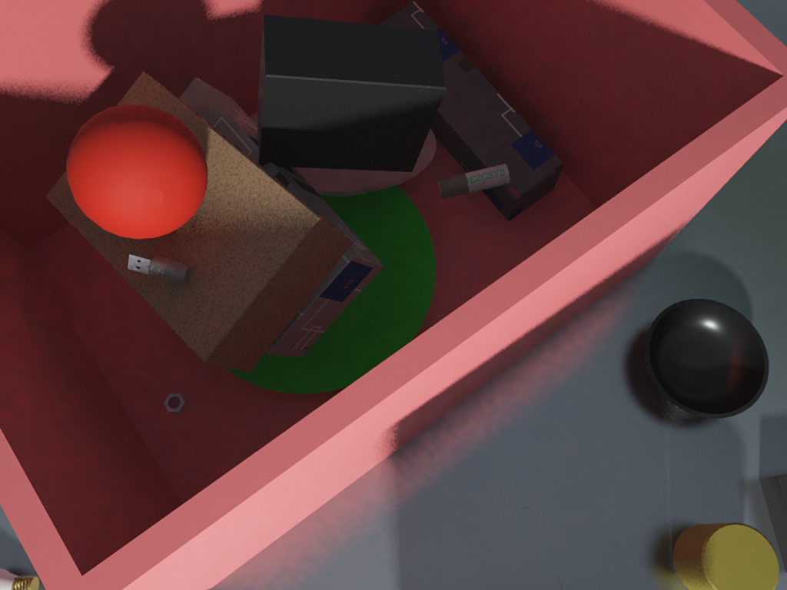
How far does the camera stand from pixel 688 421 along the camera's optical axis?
1.651 ft

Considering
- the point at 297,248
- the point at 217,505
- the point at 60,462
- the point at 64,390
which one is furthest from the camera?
the point at 64,390

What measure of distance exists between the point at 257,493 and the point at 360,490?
0.715 feet

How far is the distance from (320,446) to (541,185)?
31.2cm

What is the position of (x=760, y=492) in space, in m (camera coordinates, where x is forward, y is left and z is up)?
(0.488, -0.252, -0.136)

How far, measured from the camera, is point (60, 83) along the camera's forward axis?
1.420ft

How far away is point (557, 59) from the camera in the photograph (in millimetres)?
482

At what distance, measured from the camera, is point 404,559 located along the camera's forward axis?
0.472 m

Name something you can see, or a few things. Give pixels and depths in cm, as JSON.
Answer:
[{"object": "bowl", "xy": [706, 359], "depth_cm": 51.4}, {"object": "box", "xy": [346, 94], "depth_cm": 38.0}]

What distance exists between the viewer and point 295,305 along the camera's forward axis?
0.394 meters

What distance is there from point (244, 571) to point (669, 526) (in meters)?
0.288

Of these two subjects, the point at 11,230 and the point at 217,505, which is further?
the point at 11,230

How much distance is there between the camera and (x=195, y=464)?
489 mm

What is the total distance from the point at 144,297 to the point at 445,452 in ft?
0.762

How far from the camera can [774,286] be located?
0.536 meters

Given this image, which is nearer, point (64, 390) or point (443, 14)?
point (64, 390)

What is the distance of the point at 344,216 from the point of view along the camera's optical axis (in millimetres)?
545

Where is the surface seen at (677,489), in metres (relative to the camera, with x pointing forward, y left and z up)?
(0.488, -0.196, -0.134)
